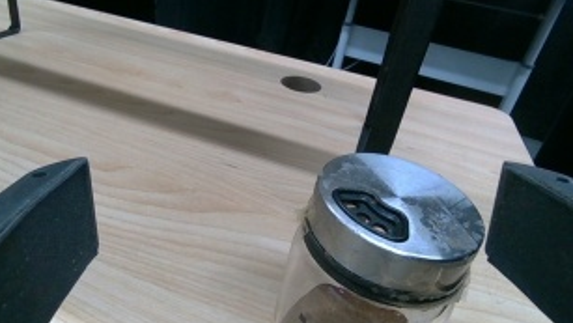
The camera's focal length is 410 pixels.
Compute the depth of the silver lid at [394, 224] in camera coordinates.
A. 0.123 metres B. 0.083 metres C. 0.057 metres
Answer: A
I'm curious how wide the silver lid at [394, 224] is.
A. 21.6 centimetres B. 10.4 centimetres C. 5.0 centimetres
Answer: C
